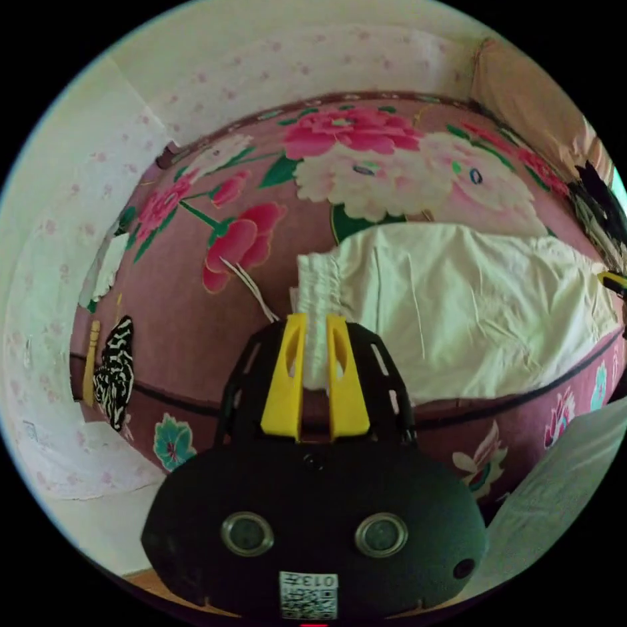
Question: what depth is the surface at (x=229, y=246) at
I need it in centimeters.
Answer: 37.3 centimeters

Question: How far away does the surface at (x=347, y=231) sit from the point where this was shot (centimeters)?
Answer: 31.5 centimeters

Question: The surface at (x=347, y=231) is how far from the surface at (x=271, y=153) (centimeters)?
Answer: 49.6 centimeters

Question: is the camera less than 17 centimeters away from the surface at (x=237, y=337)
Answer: no

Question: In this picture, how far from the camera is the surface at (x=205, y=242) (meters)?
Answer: 0.404 meters

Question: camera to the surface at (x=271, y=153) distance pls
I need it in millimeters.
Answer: 505 millimeters

